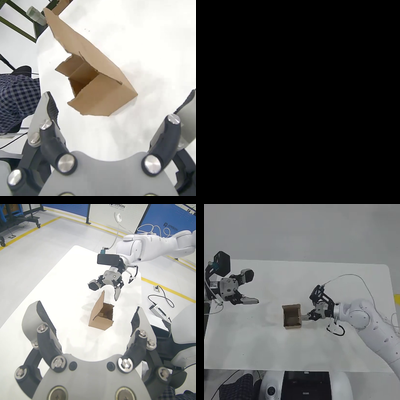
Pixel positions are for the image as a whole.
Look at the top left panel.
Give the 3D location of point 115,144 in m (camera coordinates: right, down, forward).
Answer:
(0.033, 0.092, 0.230)

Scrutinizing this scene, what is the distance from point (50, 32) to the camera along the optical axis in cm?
46.6

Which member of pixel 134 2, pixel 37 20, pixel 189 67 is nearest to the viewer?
pixel 189 67

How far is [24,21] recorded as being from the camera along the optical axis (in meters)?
2.33

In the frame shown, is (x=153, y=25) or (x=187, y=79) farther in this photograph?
(x=153, y=25)

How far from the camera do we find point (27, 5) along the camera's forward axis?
2.36 m

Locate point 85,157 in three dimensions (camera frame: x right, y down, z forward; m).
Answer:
(-0.006, 0.033, 0.067)

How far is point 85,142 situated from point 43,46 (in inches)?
16.53

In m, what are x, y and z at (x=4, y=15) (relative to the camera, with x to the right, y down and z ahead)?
(-2.650, -2.298, 3.112)

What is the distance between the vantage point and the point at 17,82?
57.4 cm

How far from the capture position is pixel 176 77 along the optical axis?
0.18 metres

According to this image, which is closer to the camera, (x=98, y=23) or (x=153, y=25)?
(x=153, y=25)

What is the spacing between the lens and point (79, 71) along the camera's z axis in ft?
0.60

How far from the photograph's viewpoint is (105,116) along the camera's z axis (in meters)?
0.25

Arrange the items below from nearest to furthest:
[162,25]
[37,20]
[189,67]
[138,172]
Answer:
[138,172], [189,67], [162,25], [37,20]

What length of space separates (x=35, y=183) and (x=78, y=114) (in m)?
0.22

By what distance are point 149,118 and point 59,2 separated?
0.96m

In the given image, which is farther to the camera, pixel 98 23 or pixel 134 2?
pixel 98 23

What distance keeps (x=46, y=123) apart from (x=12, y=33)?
135.24 inches

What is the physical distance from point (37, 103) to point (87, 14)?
1.510 ft

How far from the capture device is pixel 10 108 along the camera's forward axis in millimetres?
570

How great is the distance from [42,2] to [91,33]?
2.48 m

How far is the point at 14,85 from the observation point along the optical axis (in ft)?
1.77
